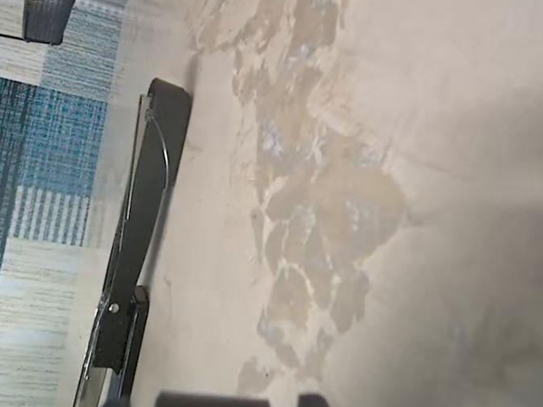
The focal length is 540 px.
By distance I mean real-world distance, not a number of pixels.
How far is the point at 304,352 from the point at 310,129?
0.237ft

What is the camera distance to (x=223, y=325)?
0.251m

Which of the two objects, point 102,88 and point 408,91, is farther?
point 102,88

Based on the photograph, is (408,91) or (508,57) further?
(408,91)

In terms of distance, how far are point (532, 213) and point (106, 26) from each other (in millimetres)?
804

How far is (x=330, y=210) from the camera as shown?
18.4 centimetres

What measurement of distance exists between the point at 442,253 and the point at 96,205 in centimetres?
59.7

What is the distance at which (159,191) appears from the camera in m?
0.355

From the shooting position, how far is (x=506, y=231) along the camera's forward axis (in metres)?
0.122

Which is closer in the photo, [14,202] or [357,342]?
[357,342]

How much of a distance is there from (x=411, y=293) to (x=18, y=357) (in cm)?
76.5

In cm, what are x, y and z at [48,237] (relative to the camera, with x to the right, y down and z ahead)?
(-33.2, 4.5, 78.3)

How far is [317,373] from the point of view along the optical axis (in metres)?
0.179

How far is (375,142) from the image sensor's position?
0.166 m

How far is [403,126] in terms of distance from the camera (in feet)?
0.509

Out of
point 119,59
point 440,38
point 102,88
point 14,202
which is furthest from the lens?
point 102,88

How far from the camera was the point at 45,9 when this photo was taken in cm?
53.1

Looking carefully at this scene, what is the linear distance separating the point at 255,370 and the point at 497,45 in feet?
0.464

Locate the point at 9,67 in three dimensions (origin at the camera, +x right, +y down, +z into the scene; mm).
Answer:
(-391, -189, 748)

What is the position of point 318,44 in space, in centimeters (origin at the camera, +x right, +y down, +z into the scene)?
(1.7, -5.8, 20.5)

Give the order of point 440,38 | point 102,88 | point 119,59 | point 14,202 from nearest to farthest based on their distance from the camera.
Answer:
point 440,38, point 119,59, point 14,202, point 102,88

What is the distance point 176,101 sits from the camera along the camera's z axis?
343 mm

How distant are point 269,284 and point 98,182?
0.529m
